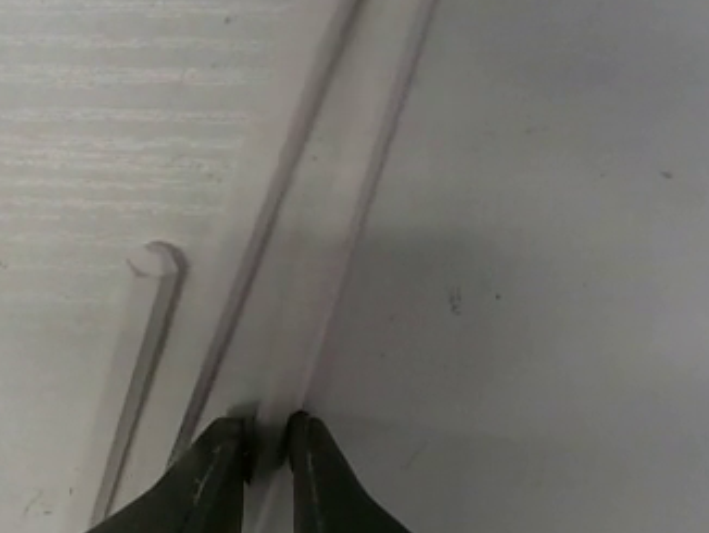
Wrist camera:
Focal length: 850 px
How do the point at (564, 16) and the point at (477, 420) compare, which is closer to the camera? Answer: the point at (564, 16)
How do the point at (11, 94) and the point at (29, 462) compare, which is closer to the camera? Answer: the point at (11, 94)
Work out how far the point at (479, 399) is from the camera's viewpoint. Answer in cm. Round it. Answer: approximately 14 centimetres
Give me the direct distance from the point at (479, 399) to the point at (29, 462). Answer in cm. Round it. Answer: approximately 8 centimetres
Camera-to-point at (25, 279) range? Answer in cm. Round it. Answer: approximately 13 centimetres
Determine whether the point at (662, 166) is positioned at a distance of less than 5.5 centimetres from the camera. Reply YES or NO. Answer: NO
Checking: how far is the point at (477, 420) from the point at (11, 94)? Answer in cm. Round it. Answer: approximately 9 centimetres
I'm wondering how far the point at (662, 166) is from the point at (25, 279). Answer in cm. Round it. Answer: approximately 10 centimetres
